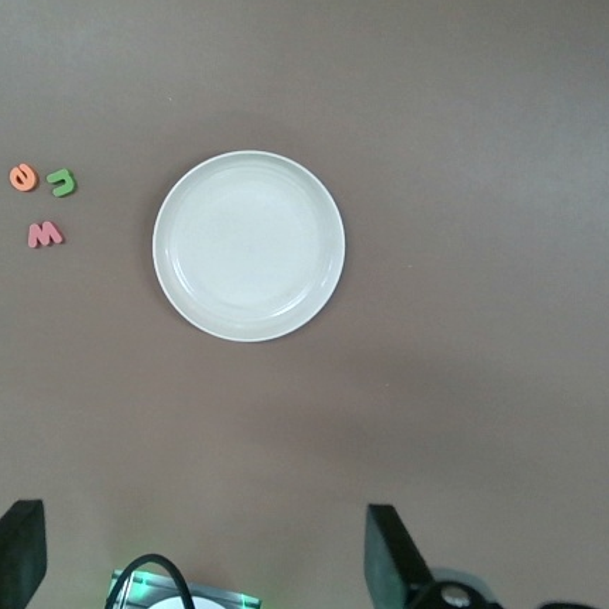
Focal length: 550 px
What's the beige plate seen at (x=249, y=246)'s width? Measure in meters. It's about 0.199m across.
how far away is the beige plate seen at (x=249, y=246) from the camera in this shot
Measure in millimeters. Roughly 583mm from the viewpoint.
